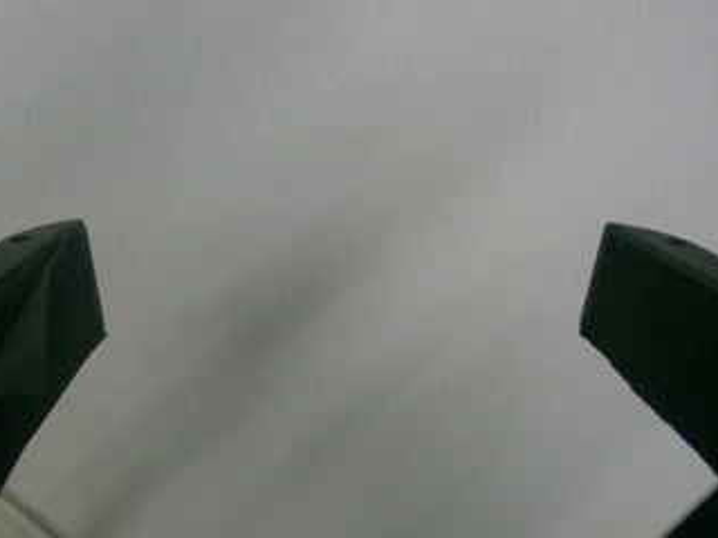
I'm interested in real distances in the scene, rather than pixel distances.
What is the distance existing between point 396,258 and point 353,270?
1.5cm

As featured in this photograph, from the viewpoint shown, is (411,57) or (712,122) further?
(712,122)

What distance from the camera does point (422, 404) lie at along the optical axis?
17.1cm

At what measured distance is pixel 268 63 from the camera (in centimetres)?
15.0

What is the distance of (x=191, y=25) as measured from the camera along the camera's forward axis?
0.144 metres

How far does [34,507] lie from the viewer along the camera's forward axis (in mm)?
145

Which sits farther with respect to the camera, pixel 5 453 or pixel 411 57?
pixel 411 57

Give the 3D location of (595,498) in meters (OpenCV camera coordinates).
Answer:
(0.088, 0.086, 0.189)

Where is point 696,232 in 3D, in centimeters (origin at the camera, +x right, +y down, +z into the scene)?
(12.4, -1.4, 18.9)

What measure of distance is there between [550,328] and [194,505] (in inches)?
5.40

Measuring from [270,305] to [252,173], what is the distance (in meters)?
0.043

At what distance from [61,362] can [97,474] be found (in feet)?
0.321

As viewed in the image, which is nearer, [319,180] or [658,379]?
[658,379]

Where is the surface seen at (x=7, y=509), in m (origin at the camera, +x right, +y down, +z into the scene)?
(-0.110, 0.076, 0.142)

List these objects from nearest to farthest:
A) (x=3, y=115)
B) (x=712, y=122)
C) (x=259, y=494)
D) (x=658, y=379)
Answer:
(x=658, y=379) < (x=3, y=115) < (x=259, y=494) < (x=712, y=122)

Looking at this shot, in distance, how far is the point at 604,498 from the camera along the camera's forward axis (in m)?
0.189

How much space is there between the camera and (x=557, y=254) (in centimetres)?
17.8

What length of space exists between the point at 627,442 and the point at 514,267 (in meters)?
0.081

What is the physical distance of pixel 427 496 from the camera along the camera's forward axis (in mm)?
174

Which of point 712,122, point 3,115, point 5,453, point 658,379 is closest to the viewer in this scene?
point 5,453

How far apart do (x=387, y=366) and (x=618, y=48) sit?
137 mm

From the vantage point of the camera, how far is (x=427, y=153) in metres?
0.164

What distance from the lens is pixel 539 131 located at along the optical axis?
0.565 feet
